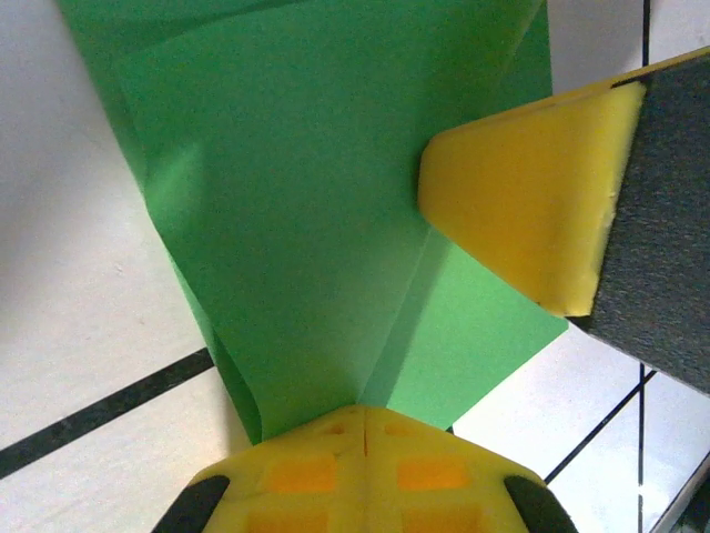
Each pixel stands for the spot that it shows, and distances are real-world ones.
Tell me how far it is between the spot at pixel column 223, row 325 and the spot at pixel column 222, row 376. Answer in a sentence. Going straight from the spot at pixel column 223, row 325 to the spot at pixel column 222, row 376 covers 0.009 m.
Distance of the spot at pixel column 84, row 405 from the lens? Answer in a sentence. Relative to the camera, the spot at pixel column 84, row 405 sits at a depth of 0.064 m.
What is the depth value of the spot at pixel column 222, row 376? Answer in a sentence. From the lens, the spot at pixel column 222, row 376 is about 0.075 m away.
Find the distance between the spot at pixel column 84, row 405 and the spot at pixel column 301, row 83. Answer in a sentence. A straight line from the spot at pixel column 84, row 405 to the spot at pixel column 301, row 83 would be 0.060 m long.
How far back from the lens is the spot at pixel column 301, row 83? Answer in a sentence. The distance from the camera to the spot at pixel column 301, row 83 is 0.071 m.
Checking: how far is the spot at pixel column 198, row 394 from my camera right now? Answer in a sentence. The camera is separated from the spot at pixel column 198, row 394 by 0.074 m.
